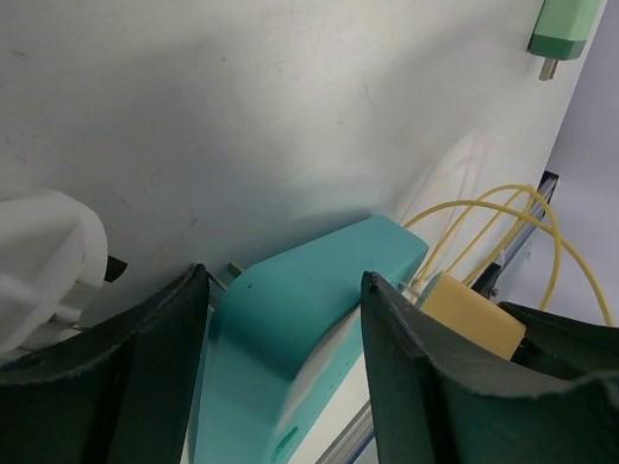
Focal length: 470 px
**Question:** How big is the sideways gap from the hand to the yellow plug at [452, 303], and which way?
**Answer:** 70mm right

**Question:** How far is the green plug at [571, 4] from my fingertips?
**Answer:** about 277mm

**Question:** Distance the end effector must still advance to come level with the yellow plug at [452, 303]?
**Answer:** about 19mm

